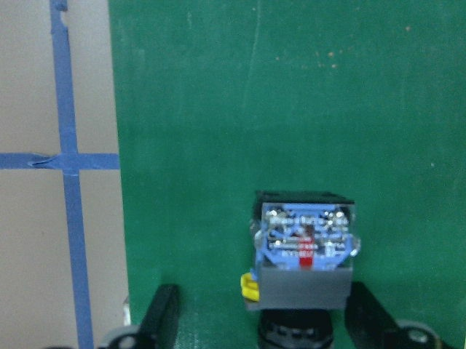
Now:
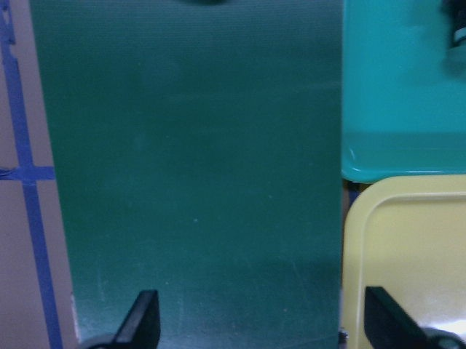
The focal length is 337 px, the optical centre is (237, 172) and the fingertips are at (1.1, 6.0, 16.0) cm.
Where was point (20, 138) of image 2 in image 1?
[64, 120]
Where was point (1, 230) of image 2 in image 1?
[36, 228]
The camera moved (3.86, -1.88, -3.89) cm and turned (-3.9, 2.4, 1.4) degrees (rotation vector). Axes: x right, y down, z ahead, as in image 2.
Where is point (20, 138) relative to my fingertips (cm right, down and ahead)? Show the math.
In image 1: (64, 120)
Lens distortion: small
Without the rotation = (64, 120) rotated by (3.9, -2.4, -1.4) degrees = (42, 99)
Parallax in y = 99 - 138 = -39 px
Pixels from centre = 99 - 172 = -73 px
Depth = (focal length × move down - pixels from centre × move ahead) / parallax = (337 × (-1.88) - (-73) × (-3.89)) / (-39) = (-633.56 - 283.97) / (-39) = -917.53 / (-39) = 23.5 cm
Right of the camera = (x - centre x) × depth / focal length = (20 - 237) × 23.5 / 337 = -15.1 cm
Down from the camera = (y - centre y) × depth / focal length = (138 - 172) × 23.5 / 337 = -2.4 cm
Offset = (right, down, depth) - fingertips = (-15.1, -2.4, 23.5) - (1.1, 6.0, 16.0) = (-16.2, -8.4, 7.5) cm
Would closing now pinch that exact spot? no
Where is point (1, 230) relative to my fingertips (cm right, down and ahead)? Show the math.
In image 1: (36, 228)
Lens distortion: small
Without the rotation = (36, 228) rotated by (3.9, -2.4, -1.4) degrees = (20, 211)
Parallax in x = 20 - 1 = 19 px
Pixels from centre = 20 - 237 = -217 px
Depth = (focal length × move right - pixels from centre × move ahead) / parallax = (337 × 3.86 - (-217) × (-3.89)) / 19 = (1300.82 - 844.13) / 19 = 456.69 / 19 = 24.0 cm
Right of the camera = (x - centre x) × depth / focal length = (1 - 237) × 24.0 / 337 = -16.8 cm
Down from the camera = (y - centre y) × depth / focal length = (230 - 172) × 24.0 / 337 = 4.1 cm
Offset = (right, down, depth) - fingertips = (-16.8, 4.1, 24.0) - (1.1, 6.0, 16.0) = (-17.9, -1.9, 8.0) cm
Would closing now pinch that exact spot? no
